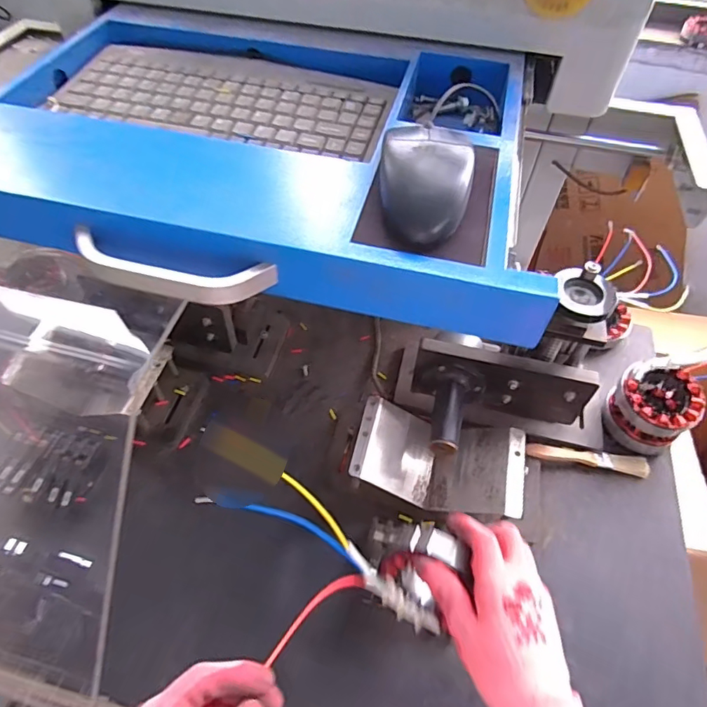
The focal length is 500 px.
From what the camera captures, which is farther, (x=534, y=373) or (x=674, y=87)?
(x=674, y=87)

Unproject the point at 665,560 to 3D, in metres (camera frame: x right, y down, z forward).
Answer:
(0.336, 0.223, 0.557)

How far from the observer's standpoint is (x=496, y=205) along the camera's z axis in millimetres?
327

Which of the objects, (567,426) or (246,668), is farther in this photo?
(567,426)

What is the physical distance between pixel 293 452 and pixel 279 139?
0.362 metres

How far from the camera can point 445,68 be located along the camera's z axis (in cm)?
45.8

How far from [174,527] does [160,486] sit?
0.164 ft

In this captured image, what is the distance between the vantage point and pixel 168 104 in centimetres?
42.0

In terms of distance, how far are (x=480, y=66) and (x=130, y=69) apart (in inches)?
12.71

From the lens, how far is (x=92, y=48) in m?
0.454

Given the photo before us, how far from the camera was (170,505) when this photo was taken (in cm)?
55.8

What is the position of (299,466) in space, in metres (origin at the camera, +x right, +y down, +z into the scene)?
(-0.064, 0.133, 0.596)

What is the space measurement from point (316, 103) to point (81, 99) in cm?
20.4

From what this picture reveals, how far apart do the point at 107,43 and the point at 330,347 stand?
0.426 m

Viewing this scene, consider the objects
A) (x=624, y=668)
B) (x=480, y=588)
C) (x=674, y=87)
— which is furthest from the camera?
(x=674, y=87)

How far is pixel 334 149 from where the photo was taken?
39.0cm

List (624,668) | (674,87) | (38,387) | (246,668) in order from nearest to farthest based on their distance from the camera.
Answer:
(246,668)
(624,668)
(38,387)
(674,87)

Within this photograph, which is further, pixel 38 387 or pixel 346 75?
pixel 38 387

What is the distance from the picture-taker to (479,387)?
22.54 inches

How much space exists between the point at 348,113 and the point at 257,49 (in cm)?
13.4

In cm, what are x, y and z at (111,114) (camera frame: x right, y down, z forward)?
(-20.4, -20.1, 40.8)

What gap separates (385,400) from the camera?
59.6 cm

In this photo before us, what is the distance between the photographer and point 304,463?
598 millimetres
